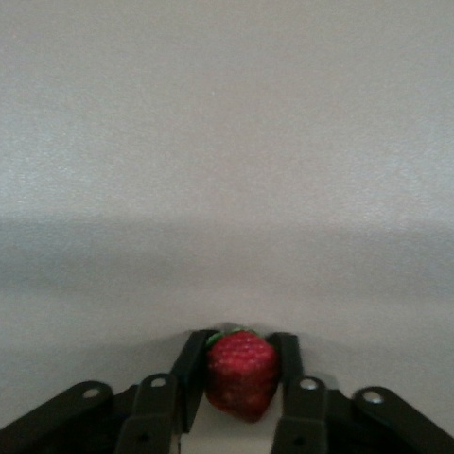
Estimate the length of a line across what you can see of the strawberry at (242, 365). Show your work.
Actual size: about 3.2 cm
Opposite edges: (241, 418), (244, 329)
Size in the image = sqrt((244 - 241)^2 + (418 - 329)^2) = 89 px
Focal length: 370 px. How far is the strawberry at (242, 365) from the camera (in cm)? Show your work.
Depth = focal length * actual size / size in the image = 370 * 3.2 / 89 = 13.3 cm
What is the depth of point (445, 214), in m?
0.15
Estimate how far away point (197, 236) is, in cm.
15.1
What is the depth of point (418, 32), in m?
0.15
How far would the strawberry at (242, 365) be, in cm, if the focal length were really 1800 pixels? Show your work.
Depth = focal length * actual size / size in the image = 1800 * 3.2 / 89 = 64.7 cm
